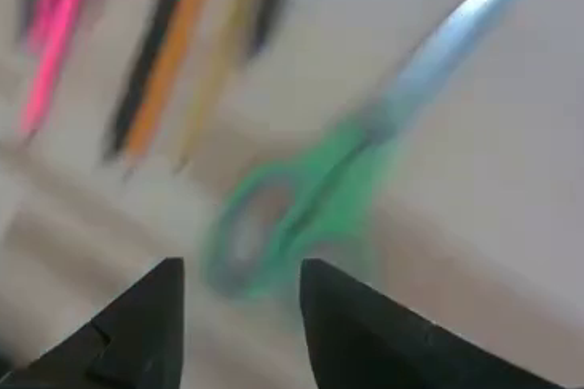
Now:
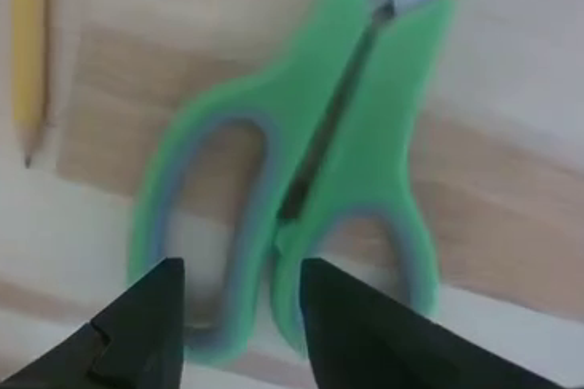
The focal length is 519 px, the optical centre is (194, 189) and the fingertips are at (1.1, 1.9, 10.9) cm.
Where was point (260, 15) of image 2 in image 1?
[302, 132]
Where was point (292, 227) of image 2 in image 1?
[300, 237]
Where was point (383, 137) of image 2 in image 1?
[351, 203]
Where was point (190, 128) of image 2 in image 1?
[257, 175]
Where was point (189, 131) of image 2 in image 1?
[256, 176]
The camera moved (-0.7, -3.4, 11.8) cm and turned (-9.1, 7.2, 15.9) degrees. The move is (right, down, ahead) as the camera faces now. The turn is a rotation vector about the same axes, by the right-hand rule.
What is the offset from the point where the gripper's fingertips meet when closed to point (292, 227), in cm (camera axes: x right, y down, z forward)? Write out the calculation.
In image 1: (300, 237)
Lens distortion: small
Without the rotation = (300, 237) rotated by (9.1, -7.2, -15.9) degrees = (232, 134)
Parallax in y = 134 - 227 = -93 px
Pixels from centre = 134 - 189 = -55 px
Depth = (focal length × move down - pixels from centre × move ahead) / parallax = (519 × (-3.4) - (-55) × 11.8) / (-93) = (-1764.6 - (-649)) / (-93) = -1115.6 / (-93) = 12.0 cm
Right of the camera = (x - centre x) × depth / focal length = (292 - 194) × 12.0 / 519 = 2.3 cm
Down from the camera = (y - centre y) × depth / focal length = (227 - 189) × 12.0 / 519 = 0.9 cm
Offset = (right, down, depth) - fingertips = (2.3, 0.9, 12.0) - (1.1, 1.9, 10.9) = (1.2, -1.0, 1.1) cm
Between the fingers? maybe
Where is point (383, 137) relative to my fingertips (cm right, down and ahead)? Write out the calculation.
In image 1: (351, 203)
Lens distortion: small
Without the rotation = (351, 203) rotated by (9.1, -7.2, -15.9) degrees = (271, 88)
Parallax in x = 271 - 383 = -112 px
Pixels from centre = 271 - 194 = 77 px
Depth = (focal length × move right - pixels from centre × move ahead) / parallax = (519 × (-0.7) - 77 × 11.8) / (-112) = (-363.3 - 908.6) / (-112) = -1271.9 / (-112) = 11.4 cm
Right of the camera = (x - centre x) × depth / focal length = (383 - 194) × 11.4 / 519 = 4.2 cm
Down from the camera = (y - centre y) × depth / focal length = (137 - 189) × 11.4 / 519 = -1.1 cm
Offset = (right, down, depth) - fingertips = (4.2, -1.1, 11.4) - (1.1, 1.9, 10.9) = (3.1, -3.0, 0.5) cm
Between the fingers? no
